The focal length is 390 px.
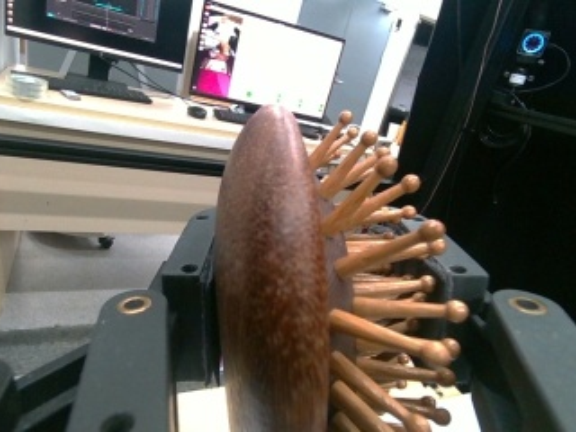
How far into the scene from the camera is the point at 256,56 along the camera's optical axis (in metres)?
1.591

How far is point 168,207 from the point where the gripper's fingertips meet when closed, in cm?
134.7

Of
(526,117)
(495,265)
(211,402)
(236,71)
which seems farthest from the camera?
(236,71)

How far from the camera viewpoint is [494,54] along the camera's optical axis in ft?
3.980

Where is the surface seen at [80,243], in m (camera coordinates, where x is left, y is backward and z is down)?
(0.988, -1.797, 0.133)

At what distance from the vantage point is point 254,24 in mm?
1532

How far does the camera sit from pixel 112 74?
5.145 ft

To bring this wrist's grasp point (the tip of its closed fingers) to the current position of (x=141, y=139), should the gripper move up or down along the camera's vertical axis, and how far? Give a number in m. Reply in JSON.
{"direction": "up", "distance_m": 0.244}

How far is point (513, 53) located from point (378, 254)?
142.9cm

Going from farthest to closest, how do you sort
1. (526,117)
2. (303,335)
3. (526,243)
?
(526,243) → (526,117) → (303,335)

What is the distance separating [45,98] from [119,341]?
1.298 m

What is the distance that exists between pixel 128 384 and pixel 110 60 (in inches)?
67.50

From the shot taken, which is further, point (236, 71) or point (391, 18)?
point (391, 18)

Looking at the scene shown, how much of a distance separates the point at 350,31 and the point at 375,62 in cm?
52.5

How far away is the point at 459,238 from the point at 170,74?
53.24 inches

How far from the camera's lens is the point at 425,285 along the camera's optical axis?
3.59 inches

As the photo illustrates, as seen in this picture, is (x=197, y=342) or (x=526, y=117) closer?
(x=197, y=342)

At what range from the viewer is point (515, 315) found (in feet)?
0.245

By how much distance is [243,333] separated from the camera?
6.7cm

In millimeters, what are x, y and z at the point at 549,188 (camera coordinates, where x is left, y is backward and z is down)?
(-802, -1237, -86)

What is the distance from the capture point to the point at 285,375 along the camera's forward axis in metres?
0.063

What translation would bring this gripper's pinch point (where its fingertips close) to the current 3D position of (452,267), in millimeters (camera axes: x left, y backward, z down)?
(-33, 25, 4)

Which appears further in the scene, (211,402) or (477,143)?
(477,143)

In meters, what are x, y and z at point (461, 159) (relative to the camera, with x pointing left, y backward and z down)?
(-0.587, -1.355, -0.192)

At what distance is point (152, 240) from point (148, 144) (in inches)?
35.92

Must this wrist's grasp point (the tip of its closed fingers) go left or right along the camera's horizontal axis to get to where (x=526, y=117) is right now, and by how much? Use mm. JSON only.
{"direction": "right", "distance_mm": 707}

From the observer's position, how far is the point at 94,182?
123.7 centimetres
